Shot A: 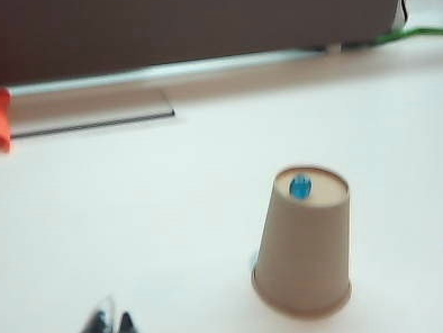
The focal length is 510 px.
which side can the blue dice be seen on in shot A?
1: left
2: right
2
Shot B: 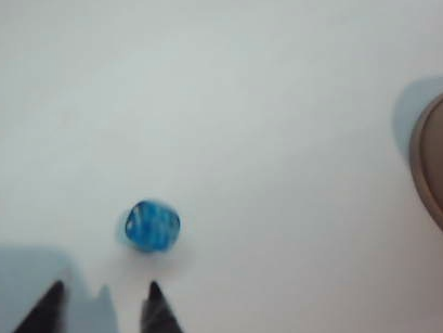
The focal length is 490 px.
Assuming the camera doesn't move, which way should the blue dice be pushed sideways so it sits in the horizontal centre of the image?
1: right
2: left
1
